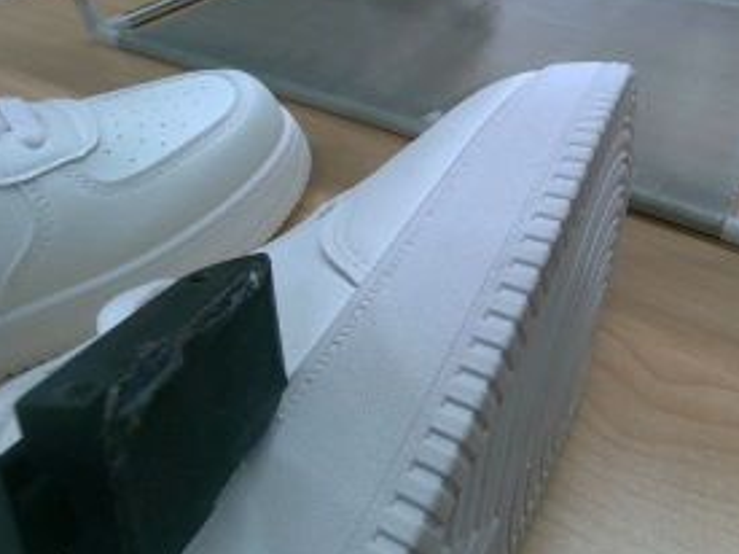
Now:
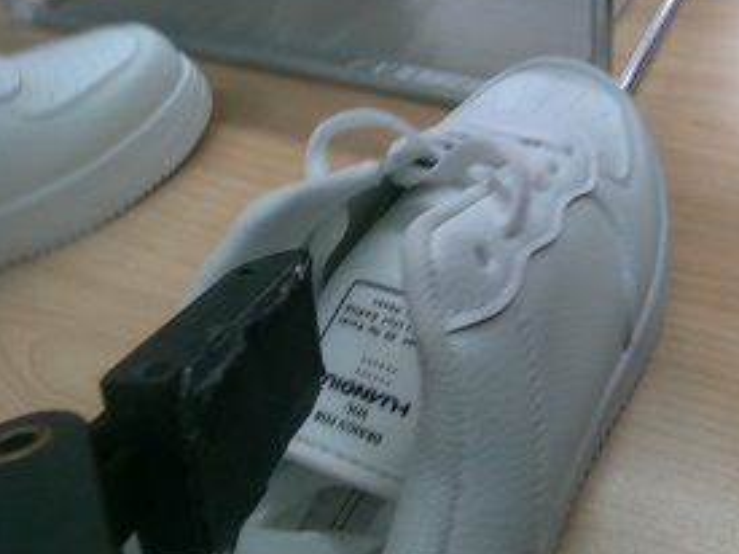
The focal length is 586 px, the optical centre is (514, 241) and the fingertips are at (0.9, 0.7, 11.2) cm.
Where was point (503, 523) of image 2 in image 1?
out of view
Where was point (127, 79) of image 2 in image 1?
[223, 139]
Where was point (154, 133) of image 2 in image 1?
[247, 204]
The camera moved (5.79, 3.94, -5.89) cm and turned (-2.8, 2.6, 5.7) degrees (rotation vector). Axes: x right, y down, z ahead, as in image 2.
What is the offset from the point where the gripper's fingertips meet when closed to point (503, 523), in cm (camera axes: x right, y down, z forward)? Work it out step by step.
Same point in image 1: out of view, so can't triangulate
Estimated depth ≈ 12.5 cm
Right of the camera = (x - centre x) · depth / focal length = (503 - 514) · 12.5 / 586 = -0.2 cm
Down from the camera = (y - centre y) · depth / focal length = (523 - 241) · 12.5 / 586 = 6.0 cm
Offset = (right, down, depth) - fingertips = (-0.2, 6.0, 12.5) - (0.9, 0.7, 11.2) = (-1.1, 5.3, 1.3) cm
Would the fingertips close on that exact spot? no
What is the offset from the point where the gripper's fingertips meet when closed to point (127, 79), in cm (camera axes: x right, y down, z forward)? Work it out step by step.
Same point in image 1: (223, 139)
Lens distortion: small
With the camera's turn undone = (223, 139) rotated by (2.8, -2.6, -5.7) degrees = (176, 138)
Shift in y = 138 - 79 = 59 px
Pixels from centre = 138 - 241 = -103 px
Depth = (focal length · move down - pixels from centre · move ahead) / shift = (586 · 3.94 - (-103) · (-5.89)) / 59 = (2308.84 - 606.67) / 59 = 1702.17 / 59 = 28.9 cm
Right of the camera ≈ -19.3 cm
Down from the camera ≈ -8.0 cm
Offset = (right, down, depth) - fingertips = (-19.3, -8.0, 28.9) - (0.9, 0.7, 11.2) = (-20.2, -8.7, 17.7) cm
Would the fingertips close on that exact spot? no
